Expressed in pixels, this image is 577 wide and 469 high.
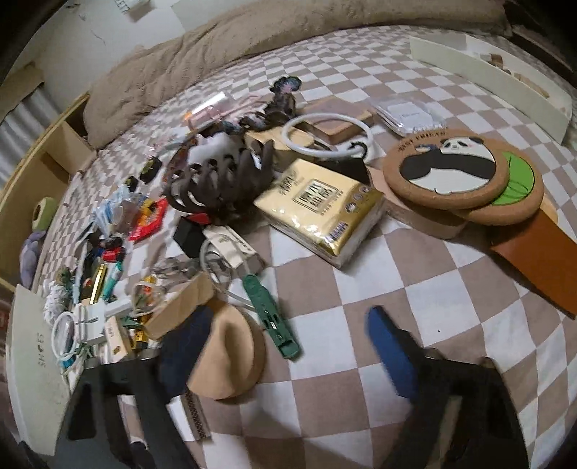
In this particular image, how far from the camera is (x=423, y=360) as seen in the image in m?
0.065

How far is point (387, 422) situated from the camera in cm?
8.4

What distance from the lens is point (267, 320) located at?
0.387ft

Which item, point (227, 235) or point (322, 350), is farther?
point (227, 235)

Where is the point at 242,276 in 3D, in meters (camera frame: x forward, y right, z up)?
(0.146, -0.032, -0.019)

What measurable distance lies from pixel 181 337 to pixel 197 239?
0.108 metres

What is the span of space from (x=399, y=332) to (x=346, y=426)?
65 mm

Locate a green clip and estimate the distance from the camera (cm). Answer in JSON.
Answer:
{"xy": [272, 318], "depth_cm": 11.8}

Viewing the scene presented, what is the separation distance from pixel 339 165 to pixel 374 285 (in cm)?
8.8

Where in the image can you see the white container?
[494, 77]

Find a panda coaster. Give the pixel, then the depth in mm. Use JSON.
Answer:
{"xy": [445, 167], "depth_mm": 111}

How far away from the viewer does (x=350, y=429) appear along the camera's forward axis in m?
0.089

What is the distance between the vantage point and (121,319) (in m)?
0.170

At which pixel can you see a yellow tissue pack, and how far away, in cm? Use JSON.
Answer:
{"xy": [319, 211], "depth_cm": 13.2}

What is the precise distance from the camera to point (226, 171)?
0.470ft

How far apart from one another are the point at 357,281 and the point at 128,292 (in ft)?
0.787

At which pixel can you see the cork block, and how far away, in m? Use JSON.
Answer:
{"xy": [230, 356], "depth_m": 0.117}

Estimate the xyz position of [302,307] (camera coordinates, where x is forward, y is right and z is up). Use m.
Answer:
(0.134, 0.007, -0.036)

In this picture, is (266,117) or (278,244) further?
(266,117)

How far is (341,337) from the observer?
0.117 meters

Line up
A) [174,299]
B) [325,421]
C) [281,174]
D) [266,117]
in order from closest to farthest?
[325,421] < [174,299] < [281,174] < [266,117]

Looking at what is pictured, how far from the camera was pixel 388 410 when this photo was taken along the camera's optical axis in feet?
0.287
